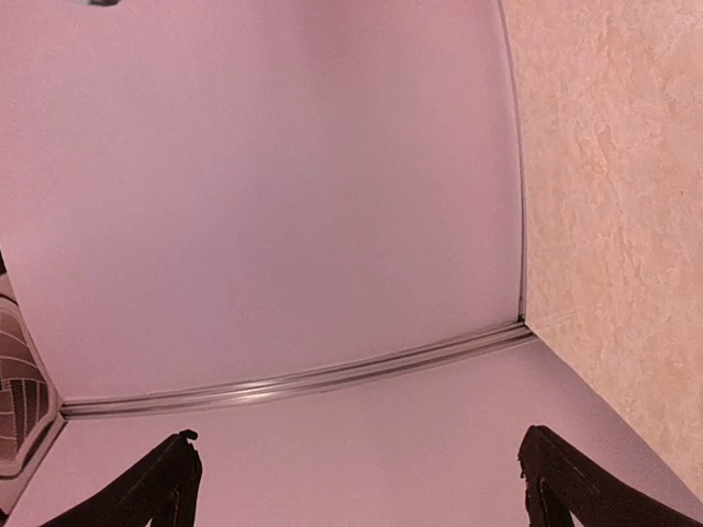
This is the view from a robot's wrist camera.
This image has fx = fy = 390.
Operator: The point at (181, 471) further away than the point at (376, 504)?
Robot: nope
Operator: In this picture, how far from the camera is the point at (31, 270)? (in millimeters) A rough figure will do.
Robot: roughly 540 mm
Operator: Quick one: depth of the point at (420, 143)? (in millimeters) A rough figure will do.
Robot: roughly 559 mm
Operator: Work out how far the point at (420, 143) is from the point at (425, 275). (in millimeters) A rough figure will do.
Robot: roughly 213 mm
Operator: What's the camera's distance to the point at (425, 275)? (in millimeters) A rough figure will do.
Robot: roughly 631 mm
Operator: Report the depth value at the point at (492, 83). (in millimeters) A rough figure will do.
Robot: roughly 538 mm
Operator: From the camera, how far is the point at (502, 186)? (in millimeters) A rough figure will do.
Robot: roughly 596 mm
